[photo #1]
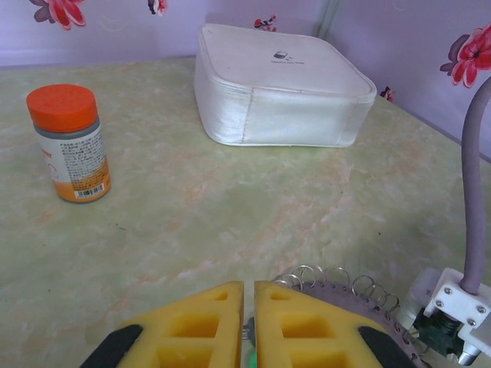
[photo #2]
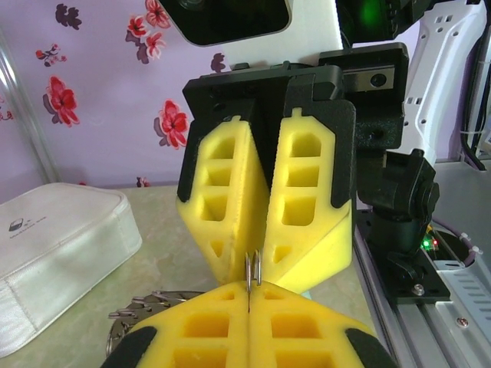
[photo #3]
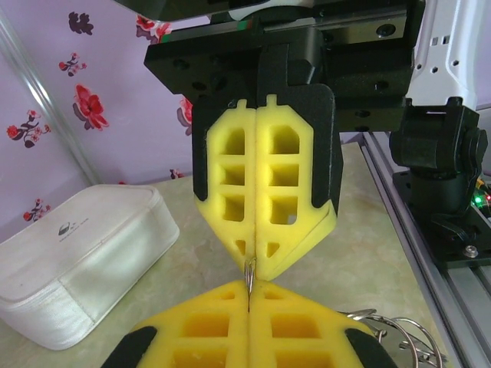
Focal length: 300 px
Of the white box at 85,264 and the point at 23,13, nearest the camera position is the white box at 85,264.
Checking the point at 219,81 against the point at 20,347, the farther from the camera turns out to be the point at 20,347.
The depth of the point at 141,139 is 0.78 m.
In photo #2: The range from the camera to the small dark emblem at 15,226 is 0.44 m.
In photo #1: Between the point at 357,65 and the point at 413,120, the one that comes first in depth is the point at 413,120.
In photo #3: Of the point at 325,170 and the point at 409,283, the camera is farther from the point at 409,283.
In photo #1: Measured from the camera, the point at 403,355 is 0.06 m away.
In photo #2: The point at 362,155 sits 0.15 m from the camera.
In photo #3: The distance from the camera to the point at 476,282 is 0.30 m.
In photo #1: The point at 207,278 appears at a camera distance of 0.28 m.
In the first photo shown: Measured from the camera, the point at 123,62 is 0.59 m away.
